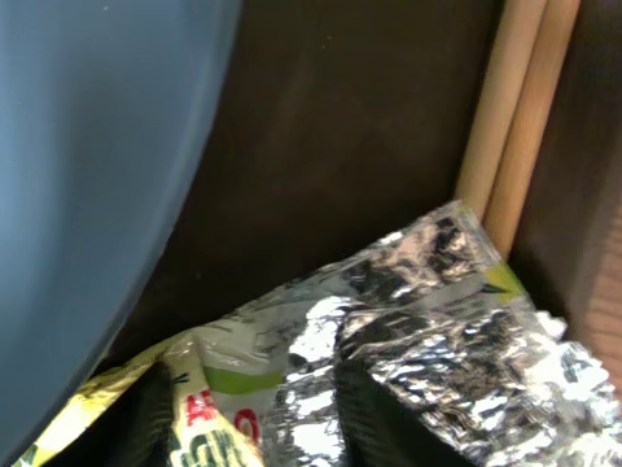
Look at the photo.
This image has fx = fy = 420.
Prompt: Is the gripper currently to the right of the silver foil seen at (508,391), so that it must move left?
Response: No

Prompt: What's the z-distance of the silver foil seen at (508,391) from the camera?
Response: Roughly 91mm

